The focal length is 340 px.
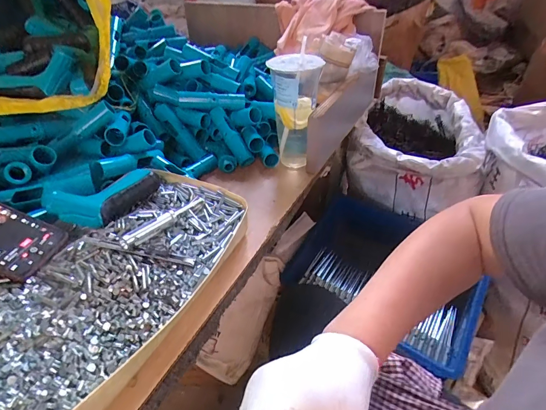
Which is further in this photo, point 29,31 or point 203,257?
point 29,31

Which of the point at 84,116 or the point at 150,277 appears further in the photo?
the point at 84,116

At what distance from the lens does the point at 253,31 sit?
95.2cm

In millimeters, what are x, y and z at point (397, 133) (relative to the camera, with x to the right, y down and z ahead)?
(373, -214, 1018)

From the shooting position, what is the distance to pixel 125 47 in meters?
0.786

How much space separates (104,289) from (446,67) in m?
2.794

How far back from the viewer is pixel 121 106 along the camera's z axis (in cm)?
60.7

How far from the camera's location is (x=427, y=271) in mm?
323

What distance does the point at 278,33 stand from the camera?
2.837 ft

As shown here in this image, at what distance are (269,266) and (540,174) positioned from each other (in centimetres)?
52.1

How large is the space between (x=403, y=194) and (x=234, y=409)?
69.8 cm

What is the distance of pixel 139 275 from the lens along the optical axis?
37.3cm

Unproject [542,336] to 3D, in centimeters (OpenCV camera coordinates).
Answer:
(18.7, 9.1, 23.5)

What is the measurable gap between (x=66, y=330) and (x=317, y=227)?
57.0 cm

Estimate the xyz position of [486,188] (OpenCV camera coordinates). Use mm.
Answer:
(454, -35, 722)

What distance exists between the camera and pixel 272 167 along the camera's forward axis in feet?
2.083

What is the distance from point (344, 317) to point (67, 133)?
0.501 meters

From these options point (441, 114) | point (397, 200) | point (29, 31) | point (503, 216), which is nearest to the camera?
point (503, 216)

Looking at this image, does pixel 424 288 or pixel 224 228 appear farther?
pixel 224 228

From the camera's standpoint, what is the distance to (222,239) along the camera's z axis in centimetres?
43.2

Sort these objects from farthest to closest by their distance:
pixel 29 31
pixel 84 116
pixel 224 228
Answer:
pixel 29 31, pixel 84 116, pixel 224 228

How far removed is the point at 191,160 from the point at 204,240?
9.98 inches

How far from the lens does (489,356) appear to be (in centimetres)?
78.4
